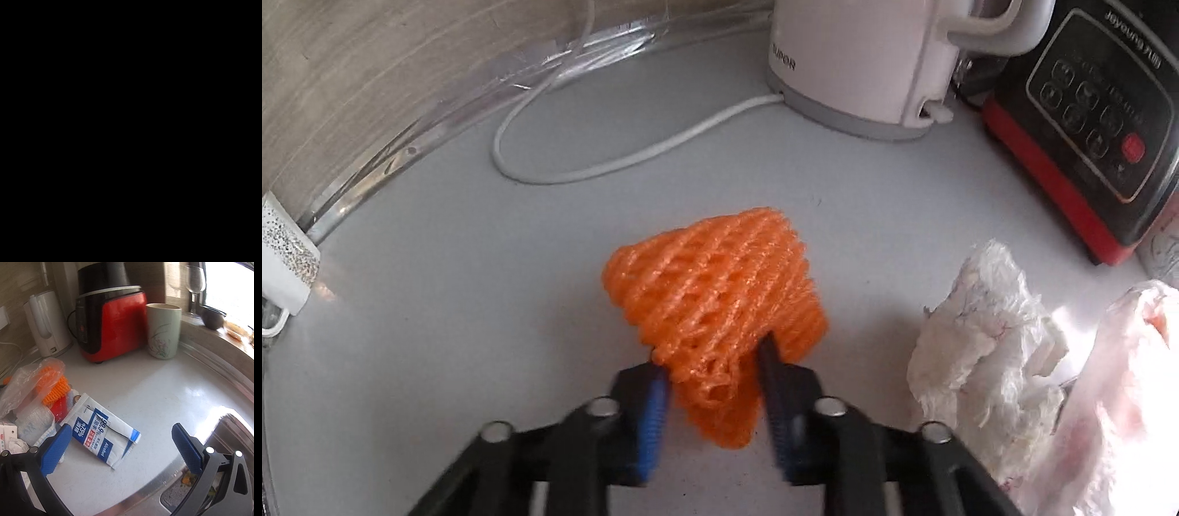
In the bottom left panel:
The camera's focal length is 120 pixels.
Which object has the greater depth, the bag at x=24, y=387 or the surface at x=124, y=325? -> The surface at x=124, y=325.
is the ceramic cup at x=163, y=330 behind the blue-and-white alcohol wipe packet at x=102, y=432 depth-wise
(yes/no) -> Yes.
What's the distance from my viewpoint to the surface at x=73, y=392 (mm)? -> 231 millimetres.
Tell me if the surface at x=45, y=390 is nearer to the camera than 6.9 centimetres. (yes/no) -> No.
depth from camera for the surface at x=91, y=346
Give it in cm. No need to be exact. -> 27 centimetres.
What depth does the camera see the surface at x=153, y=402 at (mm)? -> 219 millimetres.
